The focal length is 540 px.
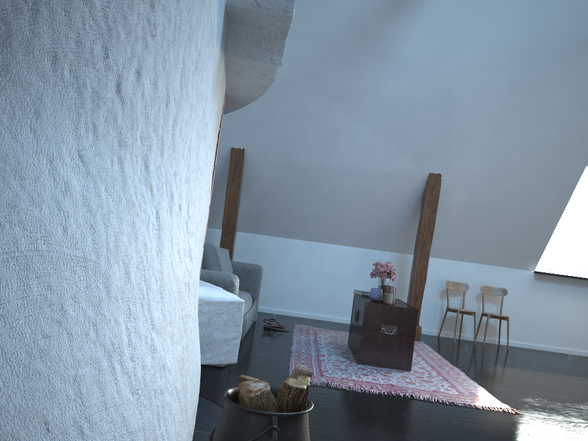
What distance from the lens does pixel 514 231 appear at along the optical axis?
633 centimetres

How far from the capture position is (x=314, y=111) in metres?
5.66

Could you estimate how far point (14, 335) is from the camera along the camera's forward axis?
653 mm

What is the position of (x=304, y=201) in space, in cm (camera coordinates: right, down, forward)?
(13, -23, 637)

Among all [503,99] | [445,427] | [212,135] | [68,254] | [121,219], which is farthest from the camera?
[503,99]

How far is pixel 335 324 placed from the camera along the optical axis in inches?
255

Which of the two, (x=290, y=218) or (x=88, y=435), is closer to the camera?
(x=88, y=435)

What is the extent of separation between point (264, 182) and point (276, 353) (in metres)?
2.54

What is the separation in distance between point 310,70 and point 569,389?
3683mm

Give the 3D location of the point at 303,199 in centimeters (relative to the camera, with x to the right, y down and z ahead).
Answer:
(11, -24, 636)

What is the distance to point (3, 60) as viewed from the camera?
2.49ft

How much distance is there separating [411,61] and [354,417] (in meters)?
3.63

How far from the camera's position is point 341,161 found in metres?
5.99

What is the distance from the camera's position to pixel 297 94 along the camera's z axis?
5.57m

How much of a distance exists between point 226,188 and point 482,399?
11.7ft

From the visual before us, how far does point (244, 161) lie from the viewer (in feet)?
20.1

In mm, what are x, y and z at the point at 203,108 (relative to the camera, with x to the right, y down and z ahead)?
(-229, -282, 1359)

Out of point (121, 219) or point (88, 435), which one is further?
point (121, 219)

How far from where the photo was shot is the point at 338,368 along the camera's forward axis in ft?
13.1

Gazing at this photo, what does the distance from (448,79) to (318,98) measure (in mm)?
1301

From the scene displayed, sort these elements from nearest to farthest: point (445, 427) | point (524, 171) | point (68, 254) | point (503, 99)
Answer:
point (68, 254)
point (445, 427)
point (503, 99)
point (524, 171)

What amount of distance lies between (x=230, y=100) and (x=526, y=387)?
345 centimetres

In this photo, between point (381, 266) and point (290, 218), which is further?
point (290, 218)
